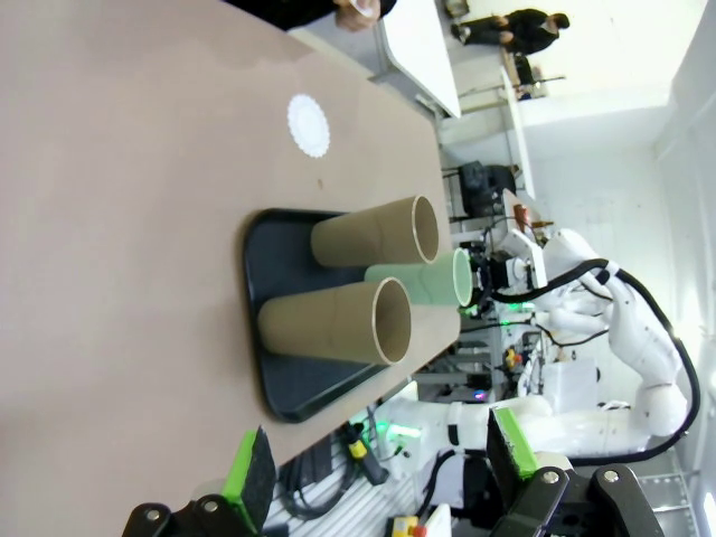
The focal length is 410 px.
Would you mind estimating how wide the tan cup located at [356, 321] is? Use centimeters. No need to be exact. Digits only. 7
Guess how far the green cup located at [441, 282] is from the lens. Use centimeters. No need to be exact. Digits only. 60
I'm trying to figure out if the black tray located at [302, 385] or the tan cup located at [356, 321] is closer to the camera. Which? tan cup
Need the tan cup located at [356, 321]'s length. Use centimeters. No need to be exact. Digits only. 17
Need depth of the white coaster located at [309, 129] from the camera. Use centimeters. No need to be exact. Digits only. 57
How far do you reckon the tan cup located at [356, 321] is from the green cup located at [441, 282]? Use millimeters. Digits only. 269
